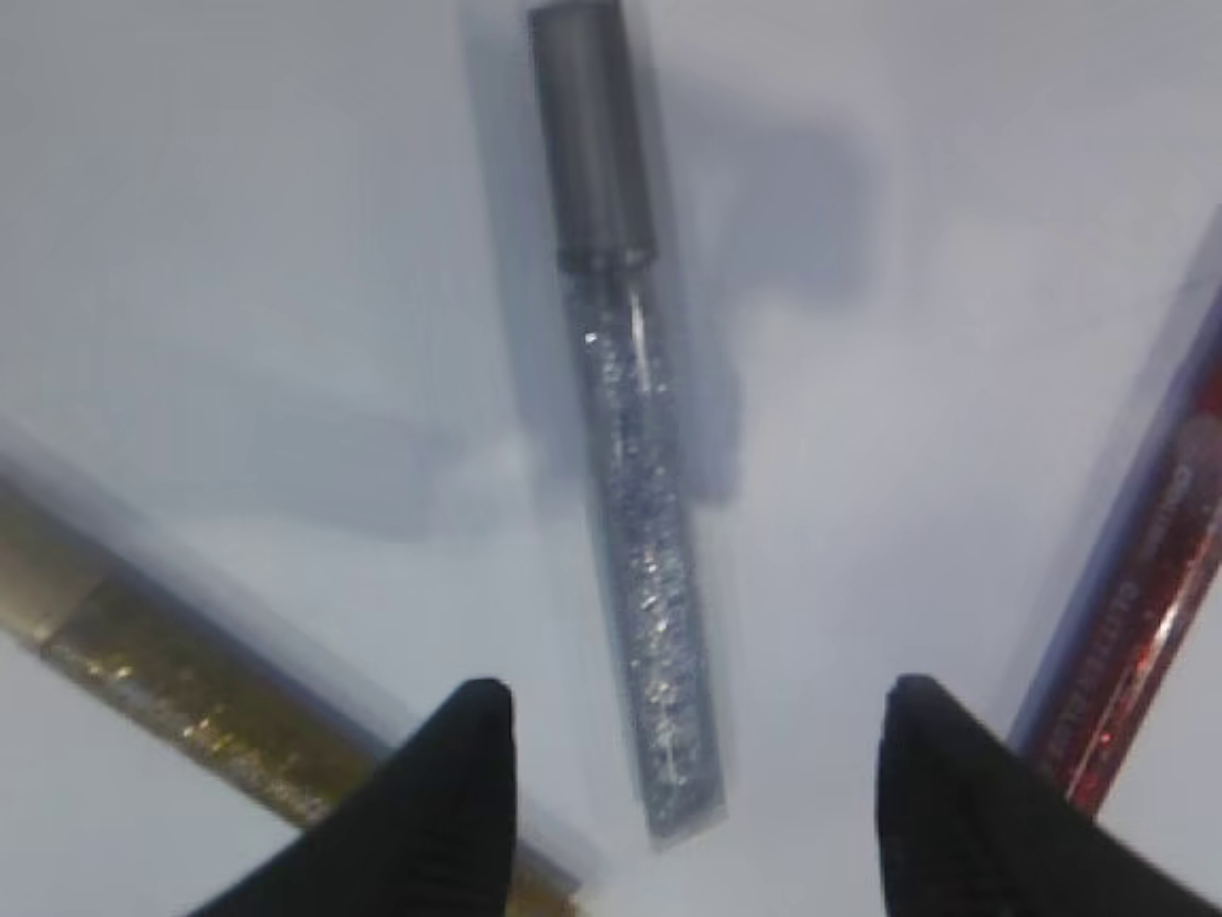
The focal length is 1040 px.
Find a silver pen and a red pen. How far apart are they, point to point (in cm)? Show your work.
Silver pen: at (637, 489), depth ≈ 15.5 cm
Red pen: at (1189, 529), depth ≈ 17.1 cm
Gap across the image ≈ 8.9 cm
Depth gap = 17.1 − 15.5 = 1.6 cm
Total distance = √(gap across the image² + depth gap²) = √(8.9² + 1.6²) = 9.0 cm
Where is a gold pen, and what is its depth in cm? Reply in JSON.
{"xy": [191, 678], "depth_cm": 14.8}
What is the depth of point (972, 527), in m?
0.17
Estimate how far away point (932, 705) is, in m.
0.11
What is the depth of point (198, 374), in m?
0.15
